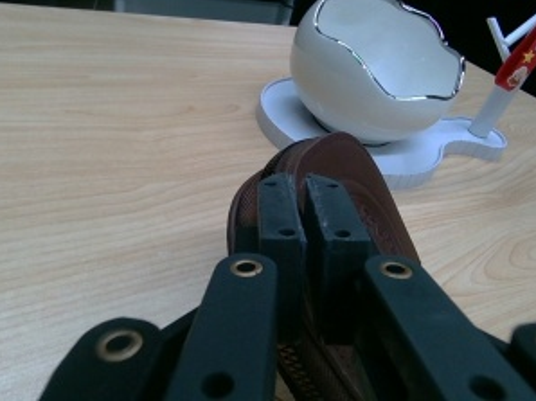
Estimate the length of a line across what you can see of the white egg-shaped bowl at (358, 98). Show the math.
Physical size: about 12.7 cm
Opposite edges: (299, 26), (447, 112)
Apparent size = sqrt((447 - 299)^2 + (112 - 26)^2) = 171 px
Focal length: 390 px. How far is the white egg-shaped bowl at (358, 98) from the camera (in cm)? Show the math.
Depth = focal length * physical size / apparent size = 390 * 12.7 / 171 = 29.0 cm
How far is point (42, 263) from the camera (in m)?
0.185
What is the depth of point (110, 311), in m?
0.175
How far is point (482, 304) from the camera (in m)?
0.229
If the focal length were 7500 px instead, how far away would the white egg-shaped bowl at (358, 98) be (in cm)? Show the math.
Depth = focal length * physical size / apparent size = 7500 * 12.7 / 171 = 557.0 cm
